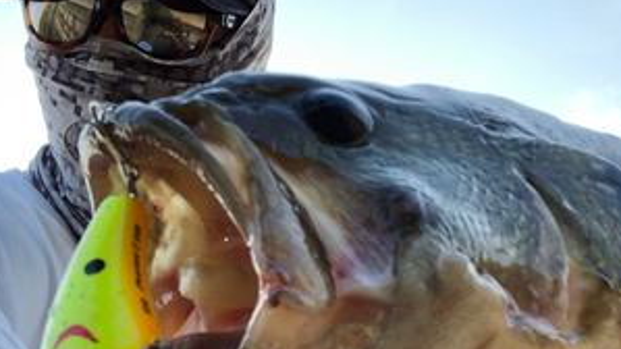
I'd like the distance from the camera to the sunglasses. I need it in centimetres. Round it. Write numbers in words.

Sixty-nine centimetres

So how far is the patterned face mask at (121, 86) from the mirrored sunglasses lens at (163, 30), in centimetres? Round it. Write numbers in words.

Five centimetres

Camera-wise, the surface at (356, 242) or the patterned face mask, which is closer?

The surface at (356, 242)

is the camera less than 89 centimetres away from the mirrored sunglasses lens at (163, 30)
Answer yes or no.

Yes

Work out how far the surface at (370, 210) is from the camera's viewpoint. I need it in centimetres. Round it. Write numbers in words.

Thirty-six centimetres

camera to the surface at (418, 248) distance pls
I need it in centimetres. Round it. Write numbers in words.

Thirty-six centimetres

